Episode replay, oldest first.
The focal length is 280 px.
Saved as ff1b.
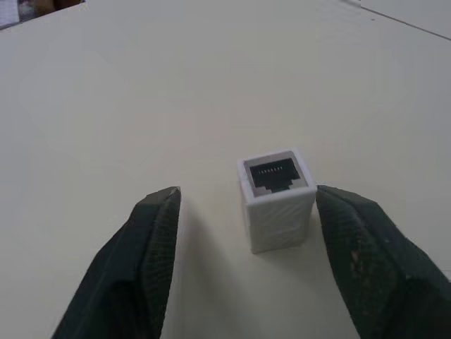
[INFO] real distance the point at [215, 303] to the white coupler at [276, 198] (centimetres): 4.2
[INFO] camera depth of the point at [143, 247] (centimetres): 6.3
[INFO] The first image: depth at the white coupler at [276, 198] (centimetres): 8.4
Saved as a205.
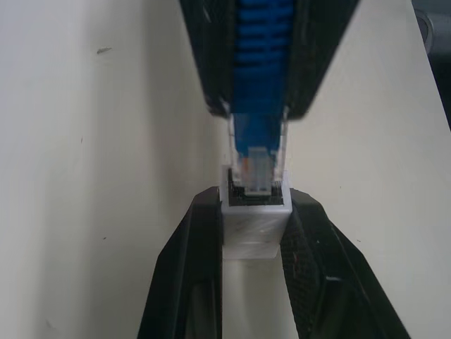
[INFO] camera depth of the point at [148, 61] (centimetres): 14.3
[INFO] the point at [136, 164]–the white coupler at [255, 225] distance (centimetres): 6.7
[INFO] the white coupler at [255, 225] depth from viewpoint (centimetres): 8.0
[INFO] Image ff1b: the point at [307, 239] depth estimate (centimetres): 10.5
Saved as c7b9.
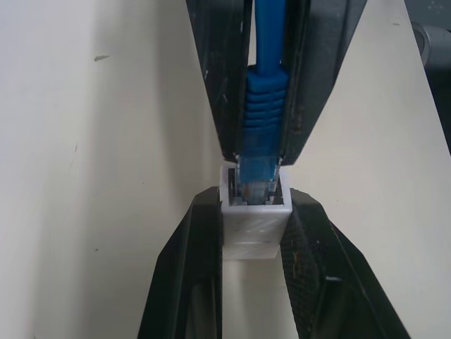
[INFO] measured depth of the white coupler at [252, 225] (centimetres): 8.2
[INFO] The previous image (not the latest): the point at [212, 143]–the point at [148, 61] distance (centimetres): 5.7
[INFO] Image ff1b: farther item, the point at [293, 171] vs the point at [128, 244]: point at [293, 171]
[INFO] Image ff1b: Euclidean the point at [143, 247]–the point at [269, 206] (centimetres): 4.0
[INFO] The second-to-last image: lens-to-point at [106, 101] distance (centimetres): 13.3
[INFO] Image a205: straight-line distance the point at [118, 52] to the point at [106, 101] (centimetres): 3.0
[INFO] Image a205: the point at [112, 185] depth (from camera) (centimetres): 11.9
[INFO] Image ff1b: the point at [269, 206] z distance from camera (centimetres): 8.6
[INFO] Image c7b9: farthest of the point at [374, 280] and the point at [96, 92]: point at [96, 92]
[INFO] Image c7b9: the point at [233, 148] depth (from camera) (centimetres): 6.7
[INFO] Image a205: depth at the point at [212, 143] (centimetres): 12.9
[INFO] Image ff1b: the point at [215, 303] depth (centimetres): 9.3
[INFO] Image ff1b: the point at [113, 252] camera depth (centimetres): 6.3
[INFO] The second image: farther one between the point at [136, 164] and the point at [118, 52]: point at [118, 52]
